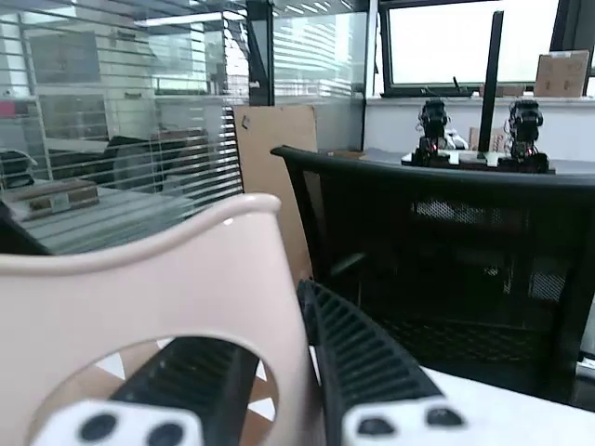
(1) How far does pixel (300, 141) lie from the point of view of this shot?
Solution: It's about 1488 mm away.
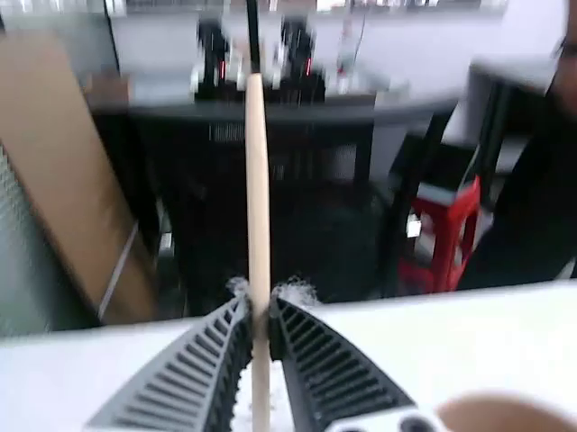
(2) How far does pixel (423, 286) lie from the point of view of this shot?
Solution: It's about 1369 mm away.
